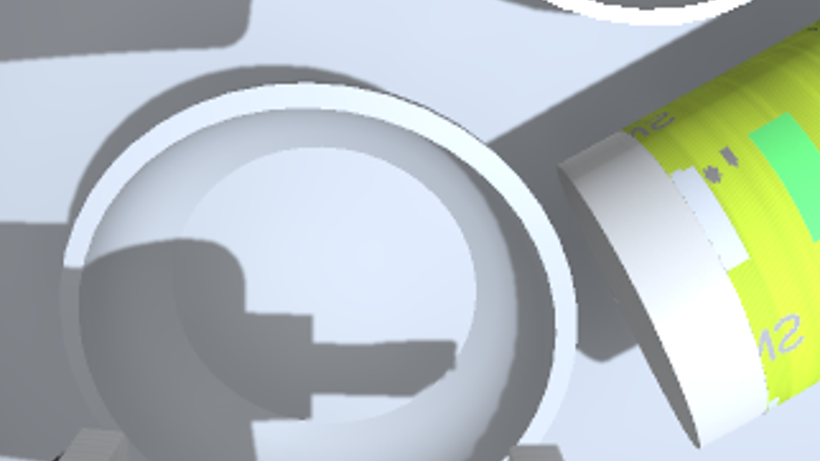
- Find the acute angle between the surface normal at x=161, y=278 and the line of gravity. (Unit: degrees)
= 38
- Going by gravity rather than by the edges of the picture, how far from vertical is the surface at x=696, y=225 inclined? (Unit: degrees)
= 45
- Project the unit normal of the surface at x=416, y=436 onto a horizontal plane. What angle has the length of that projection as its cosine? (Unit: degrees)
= 42
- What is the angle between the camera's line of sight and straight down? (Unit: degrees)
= 20
